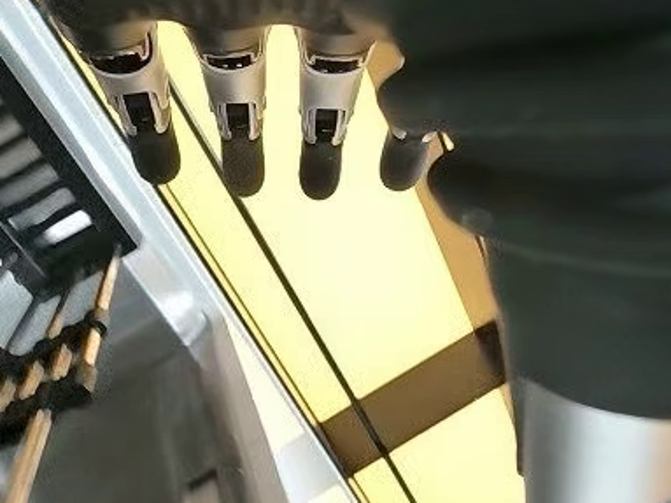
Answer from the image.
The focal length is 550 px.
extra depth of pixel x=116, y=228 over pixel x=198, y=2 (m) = 0.314
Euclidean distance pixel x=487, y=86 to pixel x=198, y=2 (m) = 0.047
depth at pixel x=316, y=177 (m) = 0.184
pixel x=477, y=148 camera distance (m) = 0.069
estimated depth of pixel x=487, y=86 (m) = 0.062
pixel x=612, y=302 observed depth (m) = 0.066
